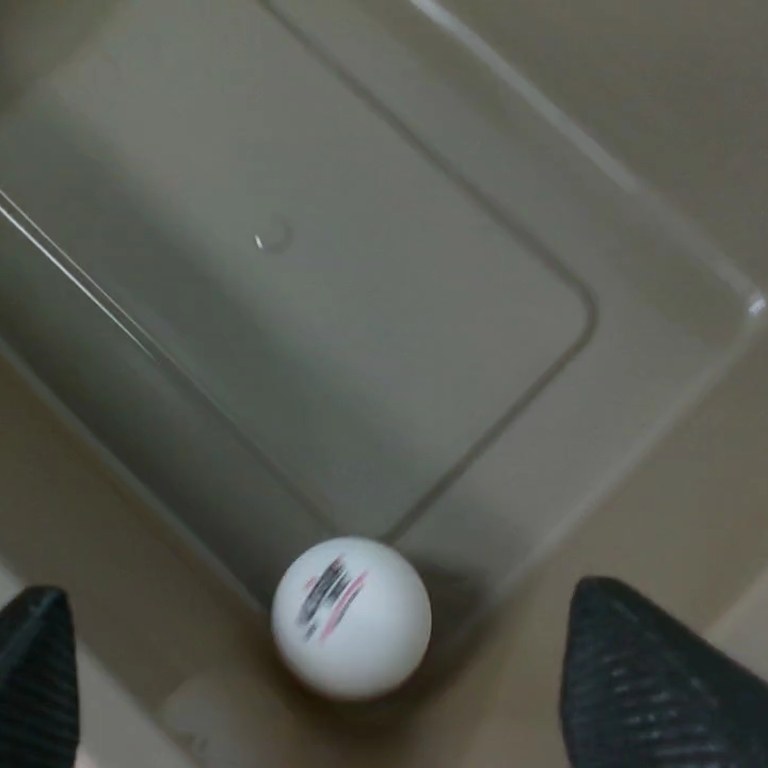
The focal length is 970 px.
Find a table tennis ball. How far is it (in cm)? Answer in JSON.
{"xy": [351, 601], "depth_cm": 23.2}
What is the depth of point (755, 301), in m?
0.27
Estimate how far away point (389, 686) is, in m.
0.24
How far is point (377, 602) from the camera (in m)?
0.23
